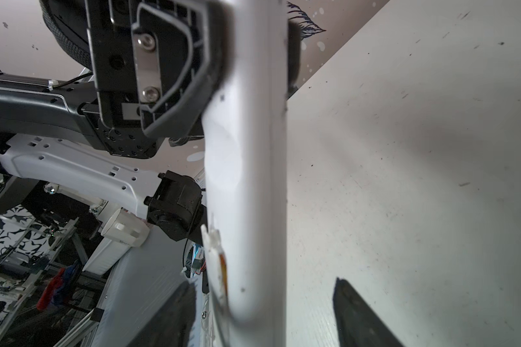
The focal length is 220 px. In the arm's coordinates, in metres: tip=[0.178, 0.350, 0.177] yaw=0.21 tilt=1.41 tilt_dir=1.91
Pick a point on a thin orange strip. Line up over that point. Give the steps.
Thin orange strip: at (223, 270)
Spot straight below the gripper: (261, 289)
Offset right in the image ≈ 0.001 m
Offset up in the image ≈ -0.001 m
Image right, in the arm's axes = (cos(yaw), sin(yaw)) = (cos(0.21), sin(0.21)) = (0.978, 0.208)
Image up, in the arm's axes = (-sin(yaw), cos(yaw)) = (-0.208, 0.978)
Move = offset right * image right + offset up * image up = 0.001 * (0.978, 0.208) + (-0.001) * (-0.208, 0.978) = (0.001, -0.001) m
Target = tip + move = (0.178, 0.350) + (0.001, -0.001) = (0.179, 0.349) m
Length of the move = sqrt(0.001^2 + (-0.001)^2) = 0.001 m
Lined up already (within 0.02 m)? 0.001 < 0.02, so yes
